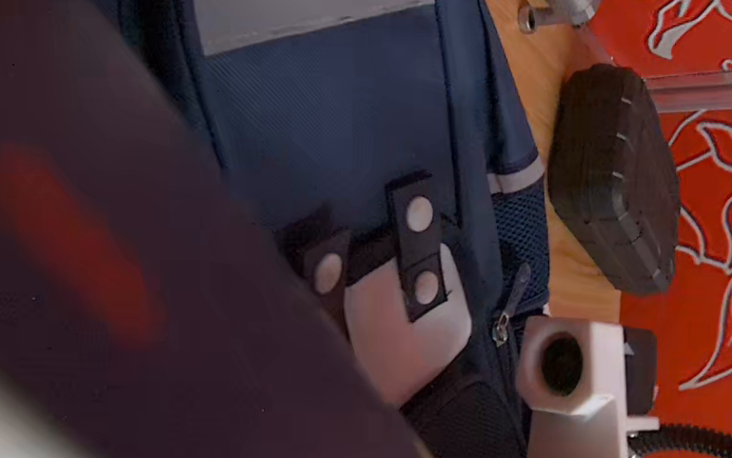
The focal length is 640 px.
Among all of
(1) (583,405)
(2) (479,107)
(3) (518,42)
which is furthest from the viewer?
(3) (518,42)

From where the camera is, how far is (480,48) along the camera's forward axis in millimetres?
317

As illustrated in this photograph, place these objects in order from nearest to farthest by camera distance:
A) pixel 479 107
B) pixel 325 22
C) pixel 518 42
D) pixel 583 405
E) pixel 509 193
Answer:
1. pixel 583 405
2. pixel 325 22
3. pixel 479 107
4. pixel 509 193
5. pixel 518 42

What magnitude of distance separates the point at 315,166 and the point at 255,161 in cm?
2.6

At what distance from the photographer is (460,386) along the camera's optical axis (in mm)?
309

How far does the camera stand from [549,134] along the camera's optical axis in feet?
1.806

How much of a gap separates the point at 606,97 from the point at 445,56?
29.8 cm

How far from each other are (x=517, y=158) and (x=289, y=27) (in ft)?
0.519

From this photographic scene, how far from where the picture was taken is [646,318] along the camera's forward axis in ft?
2.560

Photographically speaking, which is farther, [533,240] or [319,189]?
[533,240]

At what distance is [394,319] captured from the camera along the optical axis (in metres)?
0.286

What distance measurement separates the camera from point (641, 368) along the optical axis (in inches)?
8.16

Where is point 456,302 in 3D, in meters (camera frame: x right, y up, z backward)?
(0.044, -0.033, -0.313)

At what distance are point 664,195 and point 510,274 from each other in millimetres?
361

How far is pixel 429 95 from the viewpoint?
28.3cm

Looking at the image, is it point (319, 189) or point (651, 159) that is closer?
point (319, 189)

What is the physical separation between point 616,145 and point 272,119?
371 mm

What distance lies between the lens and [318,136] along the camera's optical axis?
24.0cm

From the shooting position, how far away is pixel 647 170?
57.2cm

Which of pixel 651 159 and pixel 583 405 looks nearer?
pixel 583 405

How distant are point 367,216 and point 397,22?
6.9cm

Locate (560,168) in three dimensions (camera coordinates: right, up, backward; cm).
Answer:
(16.3, 5.1, -53.6)

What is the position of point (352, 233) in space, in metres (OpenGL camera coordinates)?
(-0.003, -0.002, -0.252)
